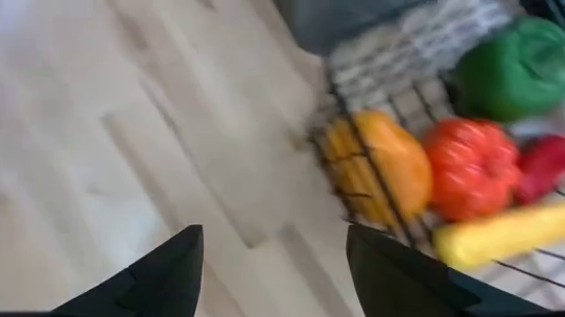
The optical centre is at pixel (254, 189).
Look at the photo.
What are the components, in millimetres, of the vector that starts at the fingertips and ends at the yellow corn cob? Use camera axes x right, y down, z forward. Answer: 166, 25, 154
